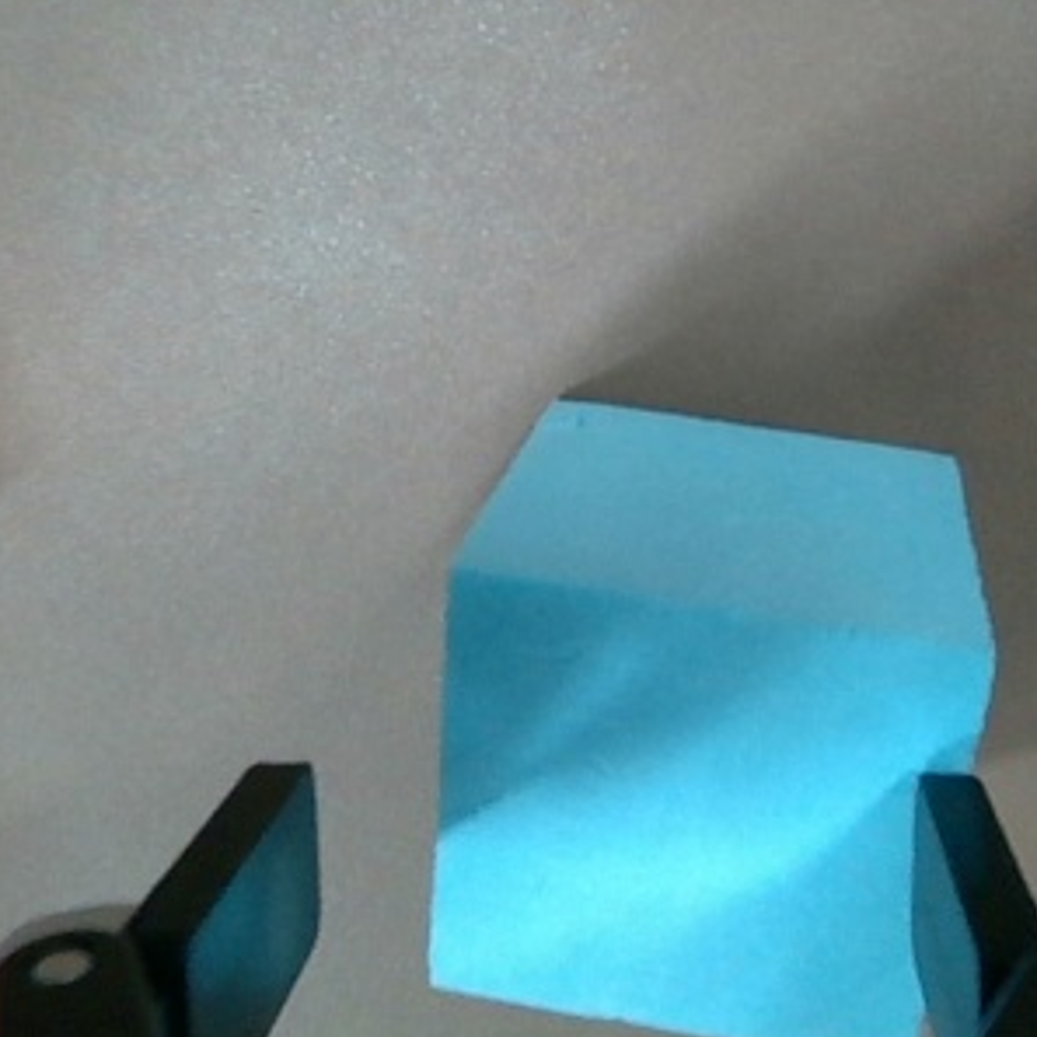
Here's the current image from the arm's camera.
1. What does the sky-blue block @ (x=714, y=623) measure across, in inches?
2.3
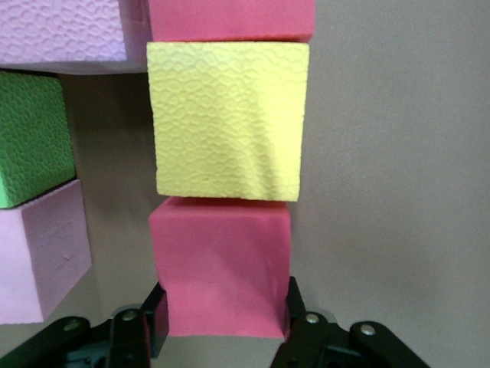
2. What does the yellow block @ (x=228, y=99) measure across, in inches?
2.3
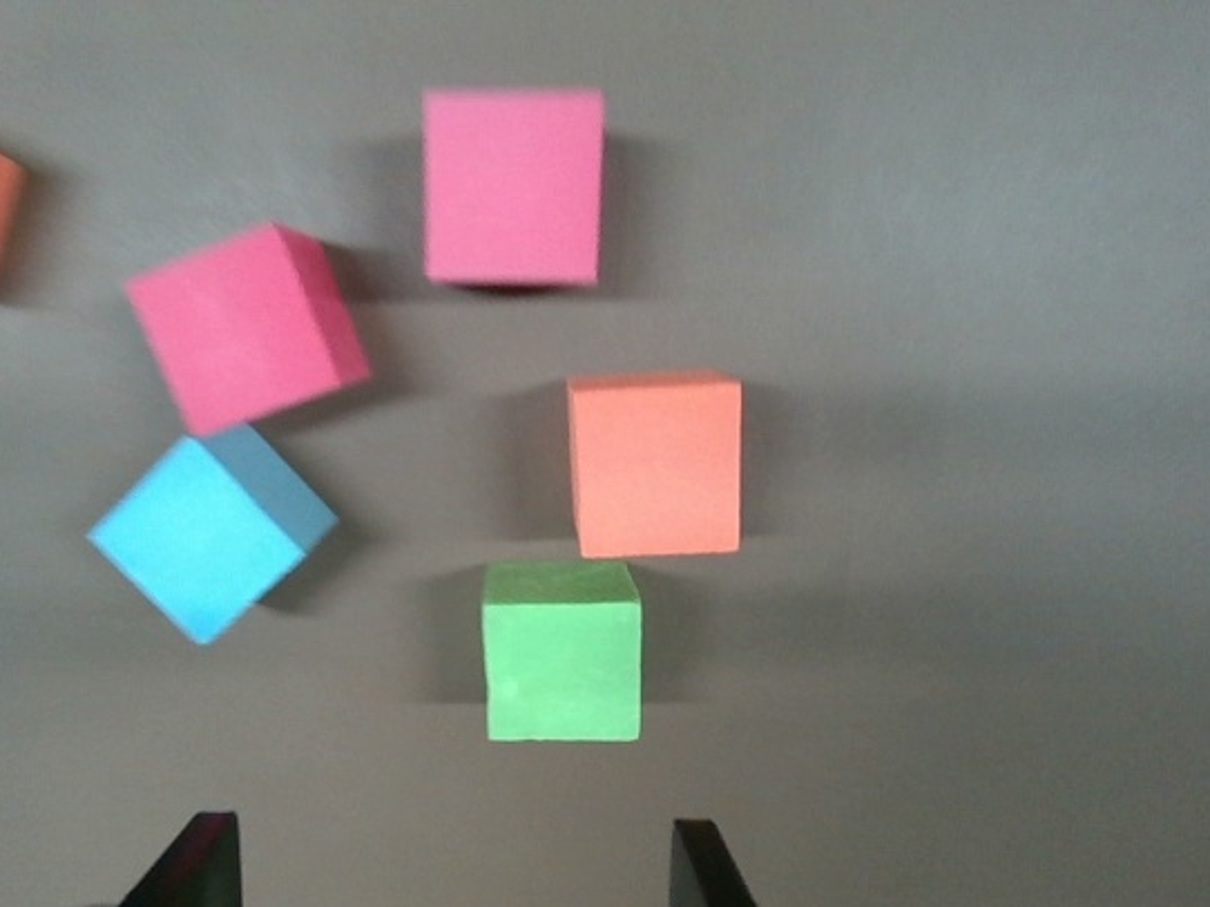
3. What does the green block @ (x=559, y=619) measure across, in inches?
2.4
